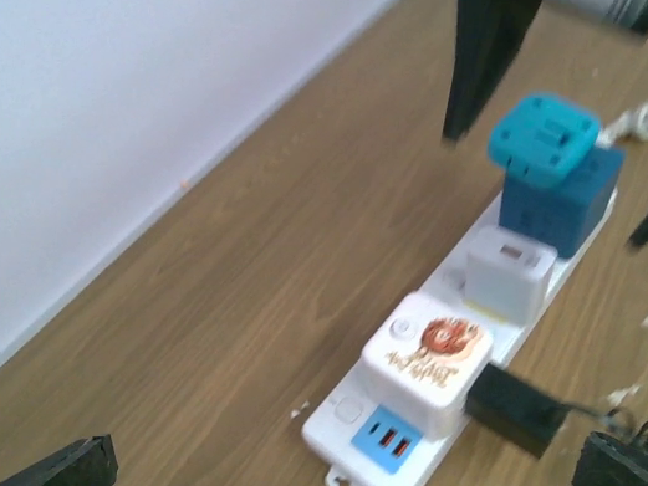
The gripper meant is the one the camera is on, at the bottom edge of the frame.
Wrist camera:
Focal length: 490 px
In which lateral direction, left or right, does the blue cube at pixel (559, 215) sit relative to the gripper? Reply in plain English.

Aligning the TCP with the blue cube at pixel (559, 215) requires a shift to the right.

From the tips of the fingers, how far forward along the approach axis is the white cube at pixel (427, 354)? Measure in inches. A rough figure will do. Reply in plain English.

The forward offset of the white cube at pixel (427, 354) from the gripper's fingertips along the approach axis is 6in.

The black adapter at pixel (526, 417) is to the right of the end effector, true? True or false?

true

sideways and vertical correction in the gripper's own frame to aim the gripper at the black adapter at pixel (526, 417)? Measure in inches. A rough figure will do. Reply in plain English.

The alignment correction needed for the black adapter at pixel (526, 417) in the end effector's frame is 4in right and 4in down.

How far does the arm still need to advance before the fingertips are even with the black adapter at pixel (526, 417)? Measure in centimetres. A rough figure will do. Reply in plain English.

The axial distance from the jaws to the black adapter at pixel (526, 417) is 13cm.

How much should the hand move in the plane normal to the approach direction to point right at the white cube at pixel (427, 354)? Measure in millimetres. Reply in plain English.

To center the white cube at pixel (427, 354) on the tool axis, the gripper moves 47mm right and 71mm down.

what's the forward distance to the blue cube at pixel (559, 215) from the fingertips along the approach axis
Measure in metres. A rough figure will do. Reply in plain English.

Depth-wise, along the approach, the blue cube at pixel (559, 215) lies in front of the fingers by 0.24m.

